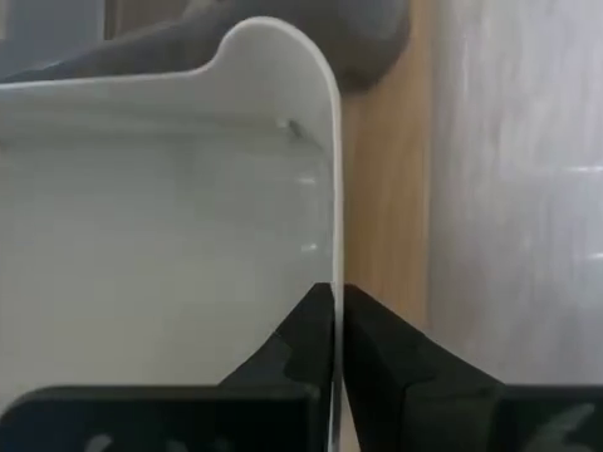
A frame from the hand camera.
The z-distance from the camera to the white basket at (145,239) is 192 mm.
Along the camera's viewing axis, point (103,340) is 193 mm out.
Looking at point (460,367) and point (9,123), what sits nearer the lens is point (460,367).
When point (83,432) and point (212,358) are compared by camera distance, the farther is point (212,358).
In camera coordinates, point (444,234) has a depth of 194 mm.
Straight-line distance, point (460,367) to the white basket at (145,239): 163 mm.
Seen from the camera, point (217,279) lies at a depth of 186 mm.
